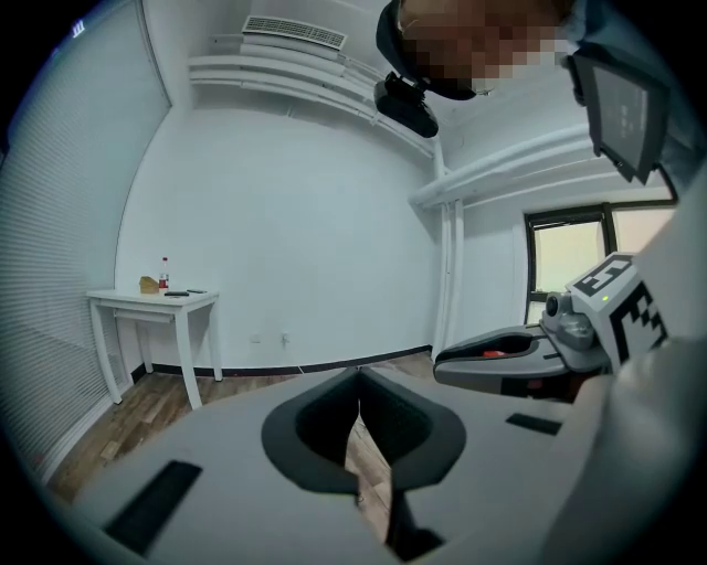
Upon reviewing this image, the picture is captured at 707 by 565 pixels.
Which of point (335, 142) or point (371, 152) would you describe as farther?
point (371, 152)

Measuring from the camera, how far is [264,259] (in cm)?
128.1

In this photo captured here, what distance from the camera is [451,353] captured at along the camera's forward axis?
0.147 metres

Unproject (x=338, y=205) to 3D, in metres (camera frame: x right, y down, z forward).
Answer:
(-0.170, -0.765, 1.540)

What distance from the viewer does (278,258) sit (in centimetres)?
133.4

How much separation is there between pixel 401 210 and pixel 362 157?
76.6 centimetres

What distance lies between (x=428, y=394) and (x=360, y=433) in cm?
112.4

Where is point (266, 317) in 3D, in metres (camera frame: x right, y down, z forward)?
(-0.757, 0.286, 1.307)

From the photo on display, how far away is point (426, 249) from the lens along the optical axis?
2089 millimetres

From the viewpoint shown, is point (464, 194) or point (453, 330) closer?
point (464, 194)

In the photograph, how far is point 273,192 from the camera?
1.270 meters

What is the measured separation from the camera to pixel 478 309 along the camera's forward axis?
5.296ft

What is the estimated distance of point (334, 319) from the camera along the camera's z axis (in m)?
1.570

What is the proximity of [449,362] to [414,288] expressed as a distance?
1987 millimetres

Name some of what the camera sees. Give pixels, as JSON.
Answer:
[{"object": "small white table", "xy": [154, 297]}]

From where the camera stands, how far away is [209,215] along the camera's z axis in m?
1.039

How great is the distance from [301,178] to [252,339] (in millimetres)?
1514

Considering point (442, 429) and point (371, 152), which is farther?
point (371, 152)
